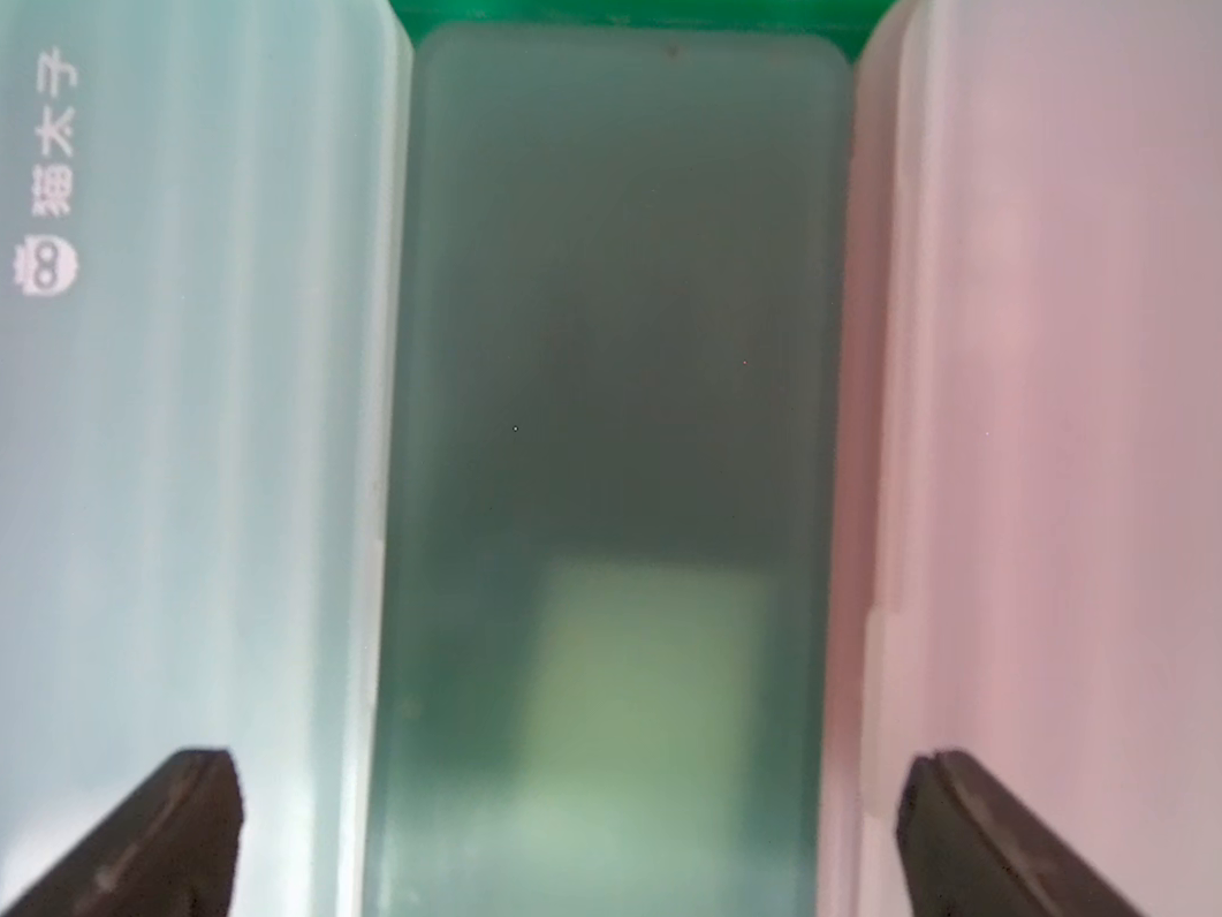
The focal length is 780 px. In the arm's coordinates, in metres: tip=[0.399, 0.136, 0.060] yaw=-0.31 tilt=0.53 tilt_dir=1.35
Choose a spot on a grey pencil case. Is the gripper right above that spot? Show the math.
Grey pencil case: at (620, 387)
Where the gripper would land: (609, 731)
Offset right in the image: about 0.001 m
Offset up in the image: about 0.049 m
Image right, in the arm's axes = (cos(yaw), sin(yaw)) = (cos(-0.31), sin(-0.31)) = (0.952, -0.305)
Image up, in the arm's axes = (-sin(yaw), cos(yaw)) = (0.305, 0.952)
Move = offset right * image right + offset up * image up = 0.001 * (0.952, -0.305) + 0.049 * (0.305, 0.952) = (0.016, 0.046) m
New position = tip + move = (0.399, 0.136) + (0.016, 0.046) = (0.415, 0.182) m
Distance to move = sqrt(0.016^2 + 0.046^2) = 0.049 m
Lined up (within 0.02 m)? 0.049 >= 0.02, so no
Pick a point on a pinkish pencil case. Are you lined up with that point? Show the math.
Pinkish pencil case: at (1219, 445)
Where the gripper would land: (609, 731)
Offset right in the image: about 0.082 m
Offset up in the image: about 0.041 m
Image right, in the arm's axes = (cos(yaw), sin(yaw)) = (cos(-0.31), sin(-0.31)) = (0.952, -0.305)
Image up, in the arm's axes = (-sin(yaw), cos(yaw)) = (0.305, 0.952)
Move = offset right * image right + offset up * image up = 0.082 * (0.952, -0.305) + 0.041 * (0.305, 0.952) = (0.091, 0.014) m
New position = tip + move = (0.399, 0.136) + (0.091, 0.014) = (0.490, 0.150) m
Distance to move = sqrt(0.091^2 + 0.014^2) = 0.092 m
Lined up (within 0.02 m)? 0.092 >= 0.02, so no
